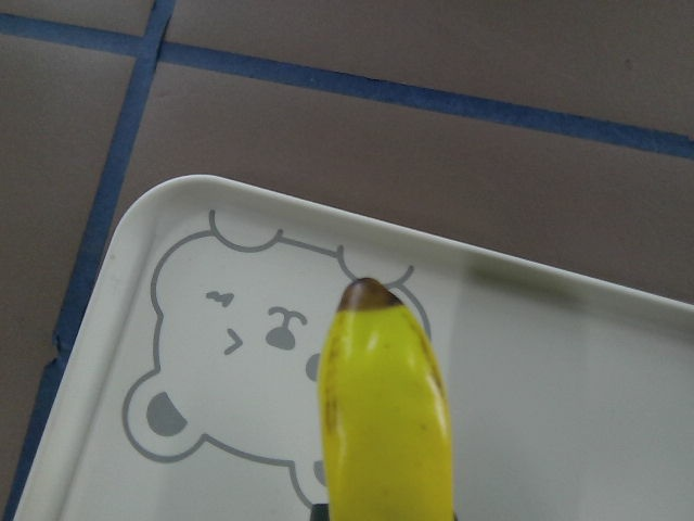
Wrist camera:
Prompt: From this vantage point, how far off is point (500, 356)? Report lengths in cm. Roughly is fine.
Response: It's 19 centimetres away.

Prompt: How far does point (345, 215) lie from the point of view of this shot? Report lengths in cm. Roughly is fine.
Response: Close to 20 centimetres.

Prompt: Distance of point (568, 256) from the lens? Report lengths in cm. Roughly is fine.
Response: Looks like 20 centimetres.

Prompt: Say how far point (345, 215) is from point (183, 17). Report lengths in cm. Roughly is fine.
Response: approx 12 centimetres

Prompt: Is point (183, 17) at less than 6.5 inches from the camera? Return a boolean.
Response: False

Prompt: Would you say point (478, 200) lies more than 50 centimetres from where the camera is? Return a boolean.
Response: False

